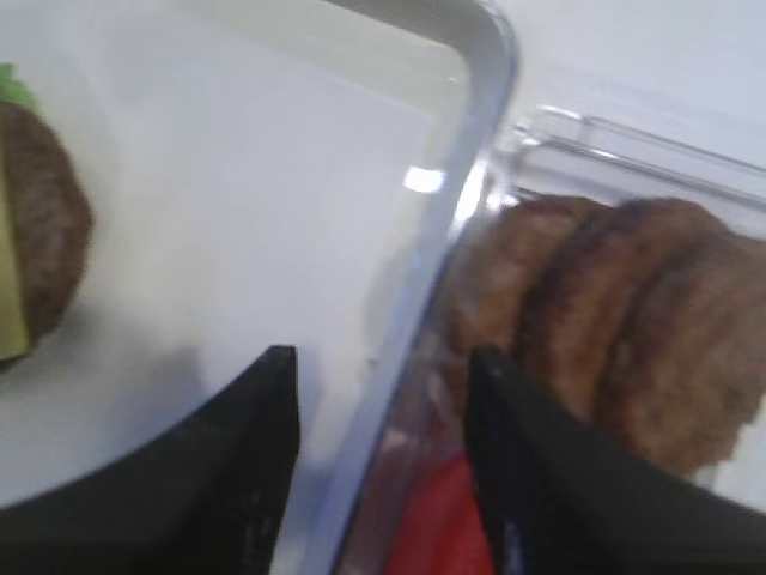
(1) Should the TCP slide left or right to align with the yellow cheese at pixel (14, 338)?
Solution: Left.
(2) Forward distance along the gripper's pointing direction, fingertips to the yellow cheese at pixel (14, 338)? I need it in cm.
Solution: 5.1 cm.
